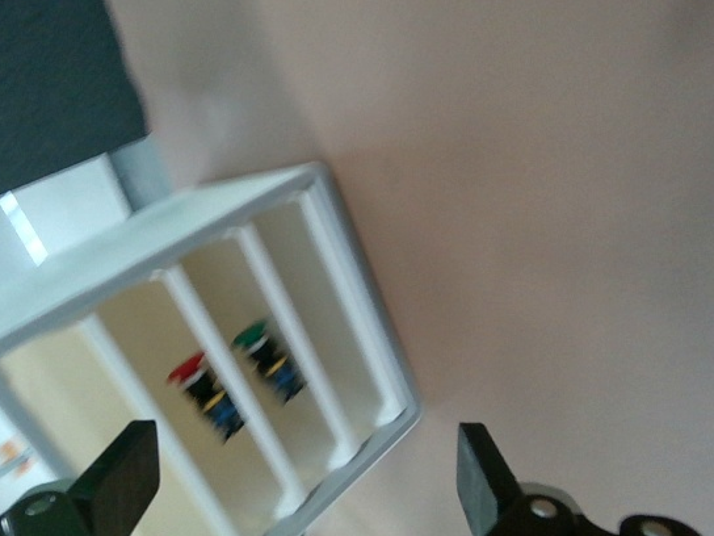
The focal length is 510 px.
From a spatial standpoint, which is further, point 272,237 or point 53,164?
point 53,164

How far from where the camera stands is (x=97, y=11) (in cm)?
64.3

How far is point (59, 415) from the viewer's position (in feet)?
1.14

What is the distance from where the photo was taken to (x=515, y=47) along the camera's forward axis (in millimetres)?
257

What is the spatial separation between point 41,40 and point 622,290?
2.312 feet

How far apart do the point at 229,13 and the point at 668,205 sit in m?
0.38

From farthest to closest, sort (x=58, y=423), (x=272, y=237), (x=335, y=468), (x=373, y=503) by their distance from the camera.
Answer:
(x=373, y=503), (x=335, y=468), (x=272, y=237), (x=58, y=423)

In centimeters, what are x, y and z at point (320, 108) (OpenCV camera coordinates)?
(-2.9, -12.8, 40.4)

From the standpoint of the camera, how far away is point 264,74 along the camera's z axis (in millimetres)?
439

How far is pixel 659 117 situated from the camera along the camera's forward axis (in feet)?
0.74

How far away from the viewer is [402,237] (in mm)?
409

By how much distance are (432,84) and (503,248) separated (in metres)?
0.11

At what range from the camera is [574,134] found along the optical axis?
25.8cm

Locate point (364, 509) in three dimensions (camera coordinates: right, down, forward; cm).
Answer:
(1.2, 41.7, 88.8)

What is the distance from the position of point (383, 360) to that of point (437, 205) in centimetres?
19.8

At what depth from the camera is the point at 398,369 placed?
509 millimetres

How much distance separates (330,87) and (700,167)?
0.822 feet

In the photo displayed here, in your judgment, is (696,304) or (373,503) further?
(373,503)

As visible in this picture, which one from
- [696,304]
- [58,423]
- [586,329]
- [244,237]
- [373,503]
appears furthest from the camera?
[373,503]

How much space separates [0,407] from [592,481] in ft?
1.35

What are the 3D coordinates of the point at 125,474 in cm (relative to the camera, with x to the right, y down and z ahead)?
(-5.8, 5.2, 12.7)

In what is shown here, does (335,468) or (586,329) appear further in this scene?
(335,468)

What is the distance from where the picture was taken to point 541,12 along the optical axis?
0.784ft
